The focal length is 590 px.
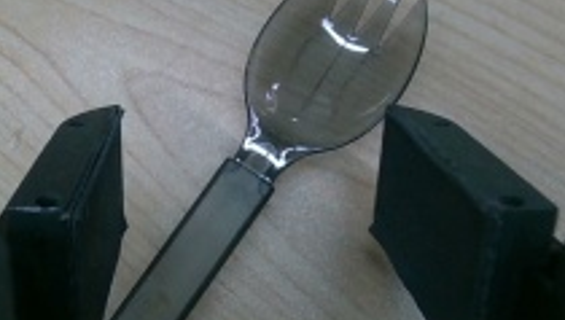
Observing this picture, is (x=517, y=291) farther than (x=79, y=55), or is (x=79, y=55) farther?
(x=79, y=55)

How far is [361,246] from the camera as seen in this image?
0.401 ft

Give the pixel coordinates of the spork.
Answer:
(308, 95)

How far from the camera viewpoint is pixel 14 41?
12.6 cm

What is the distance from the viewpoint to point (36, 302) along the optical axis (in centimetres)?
7.1

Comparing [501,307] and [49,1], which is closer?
[501,307]

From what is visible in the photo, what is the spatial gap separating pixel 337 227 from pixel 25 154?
0.222ft

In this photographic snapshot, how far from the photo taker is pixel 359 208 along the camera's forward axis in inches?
4.88

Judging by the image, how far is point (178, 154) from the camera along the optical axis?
0.122 metres

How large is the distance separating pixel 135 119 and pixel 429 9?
0.070m

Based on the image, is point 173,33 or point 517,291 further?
point 173,33

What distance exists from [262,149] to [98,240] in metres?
0.047

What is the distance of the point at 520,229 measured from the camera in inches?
2.74

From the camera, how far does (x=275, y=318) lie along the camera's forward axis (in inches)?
4.61

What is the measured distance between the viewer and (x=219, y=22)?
0.130m

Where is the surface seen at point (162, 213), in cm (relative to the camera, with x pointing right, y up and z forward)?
(-2.5, -1.1, 12.0)

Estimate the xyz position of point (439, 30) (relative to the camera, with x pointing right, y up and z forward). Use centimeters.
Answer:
(3.4, 2.9, 13.3)

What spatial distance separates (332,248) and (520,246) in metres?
0.055
